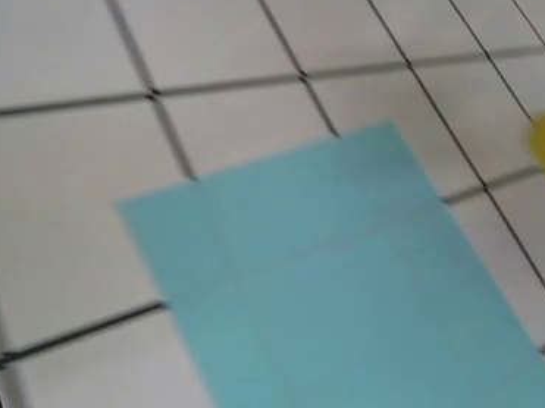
1. Need depth of the sheet seen at <345, 322> from the camera. Give it in centimetres.
About 27.8 centimeters.
2. The spot at <228, 47> is how far from the camera? Give it in centimetres.
About 32.5 centimeters.
3. How far is the spot at <94, 223> from me, looking through this camera? Give it in centimetres.
About 24.0 centimeters.
4. What's the range from the camera to the spot at <473, 373>? Give it in centimetres.
About 30.1 centimeters.
5. What is the distance between the camera and the spot at <181, 16>? Give it in centimetres.
About 31.9 centimeters.
6. Checking: how far is the spot at <90, 251> from my camera right now? Give it in centimetres.
About 23.4 centimeters.
7. Less than 90 centimeters between the lens and the spot at <425, 74>?
Yes.
8. Estimate the real-world distance between the sheet seen at <345, 322> and the spot at <94, 223>. Give it in centimetres.
About 12.4 centimeters.
